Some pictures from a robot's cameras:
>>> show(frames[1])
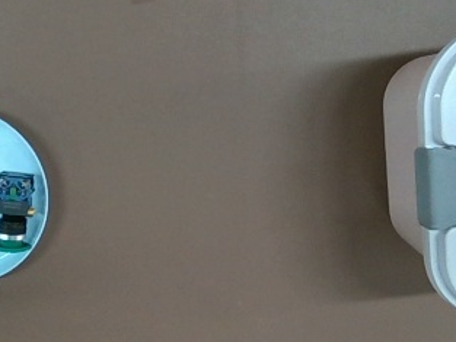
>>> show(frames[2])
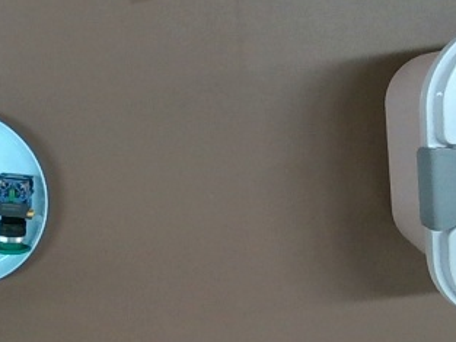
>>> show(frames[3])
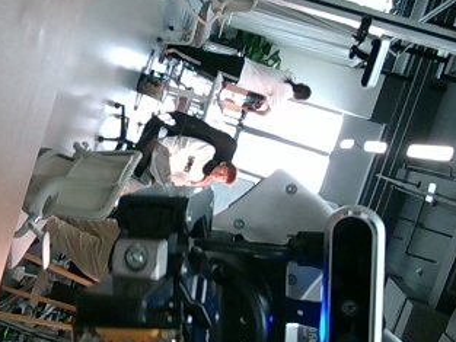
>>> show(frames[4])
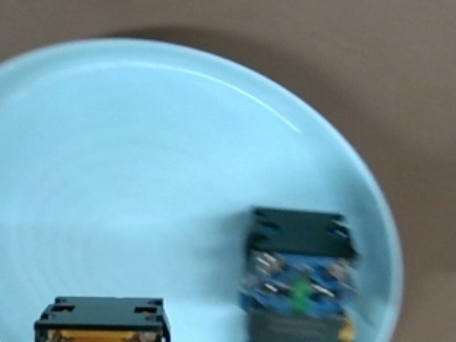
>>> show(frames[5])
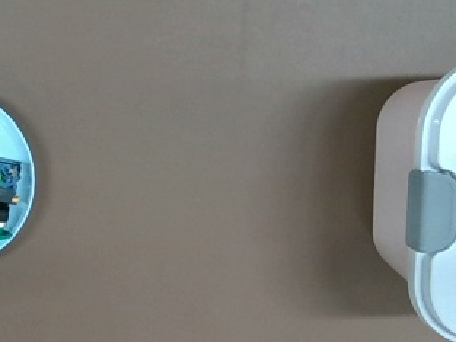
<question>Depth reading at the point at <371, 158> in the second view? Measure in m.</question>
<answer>~0.605 meters</answer>
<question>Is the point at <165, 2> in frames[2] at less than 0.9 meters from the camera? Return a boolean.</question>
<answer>true</answer>
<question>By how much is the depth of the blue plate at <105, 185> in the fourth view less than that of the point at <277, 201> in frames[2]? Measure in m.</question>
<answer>0.391 meters</answer>
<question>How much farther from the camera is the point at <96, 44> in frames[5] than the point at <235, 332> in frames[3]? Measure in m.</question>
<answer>0.241 meters</answer>
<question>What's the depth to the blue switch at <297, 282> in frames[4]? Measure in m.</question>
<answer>~0.189 meters</answer>
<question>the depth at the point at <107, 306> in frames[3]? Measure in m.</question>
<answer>~0.222 meters</answer>
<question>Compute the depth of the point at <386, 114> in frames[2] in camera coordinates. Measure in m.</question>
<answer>~0.584 meters</answer>
